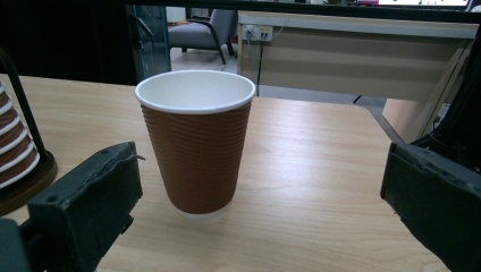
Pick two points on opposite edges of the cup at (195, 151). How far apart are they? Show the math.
Actual size: about 12.3 cm
Opposite edges: (195, 70), (195, 213)
Size in the image = 213 - 70 = 143 px
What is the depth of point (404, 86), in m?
1.424
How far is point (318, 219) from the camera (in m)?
0.219
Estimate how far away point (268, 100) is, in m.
0.463
